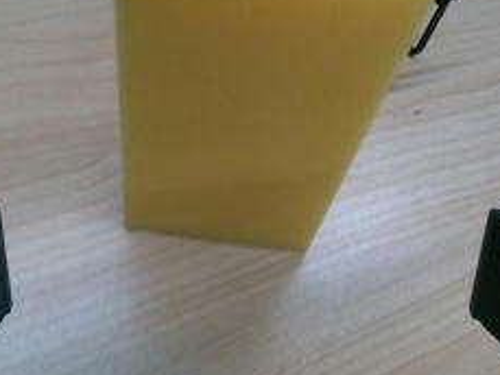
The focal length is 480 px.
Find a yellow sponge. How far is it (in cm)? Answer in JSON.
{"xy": [271, 18], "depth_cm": 10.6}
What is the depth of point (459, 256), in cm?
18.6
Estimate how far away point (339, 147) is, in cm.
13.4
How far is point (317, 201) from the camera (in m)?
0.154
